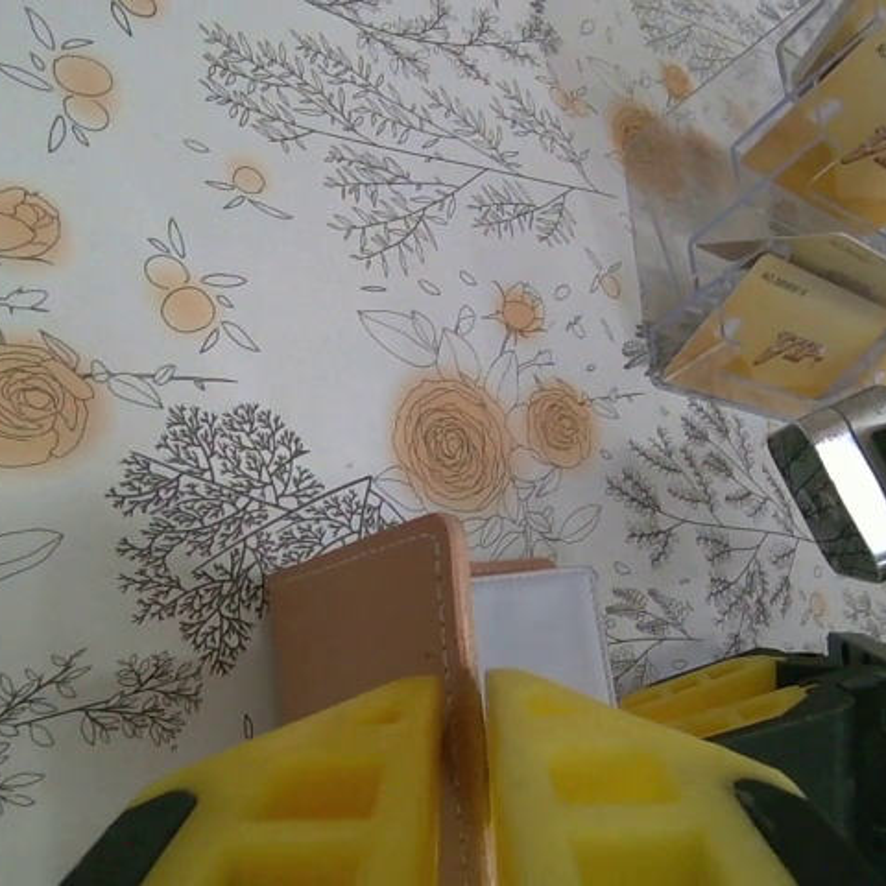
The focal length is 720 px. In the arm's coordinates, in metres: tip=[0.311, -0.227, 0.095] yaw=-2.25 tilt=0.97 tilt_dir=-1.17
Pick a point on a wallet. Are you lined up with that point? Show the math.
Wallet: pixel (381, 610)
Spot straight below the gripper: (257, 712)
Error right in the image ~ -0.001 m
Error up in the image ~ 0.015 m
Image right, in the arm's axes = (cos(yaw), sin(yaw)) = (cos(-2.25), sin(-2.25)) = (-0.628, -0.778)
Image up, in the arm's axes = (-sin(yaw), cos(yaw)) = (0.778, -0.628)
Move = error right * image right + error up * image up = -0.001 * (-0.628, -0.778) + 0.015 * (0.778, -0.628) = (0.012, -0.009) m
Goal = tip + move = (0.311, -0.227) + (0.012, -0.009) = (0.323, -0.236) m
Distance to move = sqrt(0.012**2 + (-0.009)**2) = 0.015 m
Lined up (within 0.02 m)? 0.015 < 0.02, so yes
